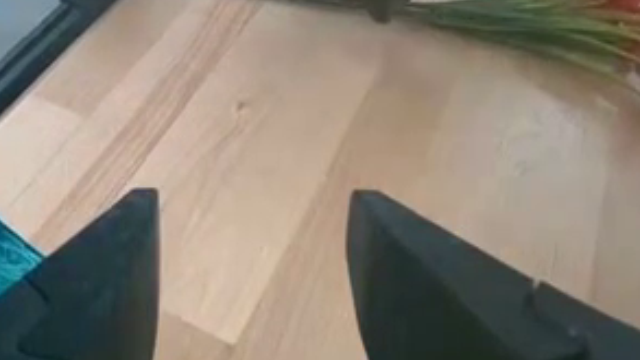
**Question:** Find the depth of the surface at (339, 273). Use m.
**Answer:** ~0.366 metres

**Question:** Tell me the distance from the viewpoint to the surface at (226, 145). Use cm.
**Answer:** ~40.8 centimetres

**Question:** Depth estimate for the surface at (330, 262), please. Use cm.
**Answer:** ~37.0 centimetres

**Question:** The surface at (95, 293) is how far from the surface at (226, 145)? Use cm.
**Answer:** ~34.1 centimetres

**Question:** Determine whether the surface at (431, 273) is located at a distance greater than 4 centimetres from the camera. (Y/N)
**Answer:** Y

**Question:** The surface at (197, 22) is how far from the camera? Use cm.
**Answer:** ~47.4 centimetres

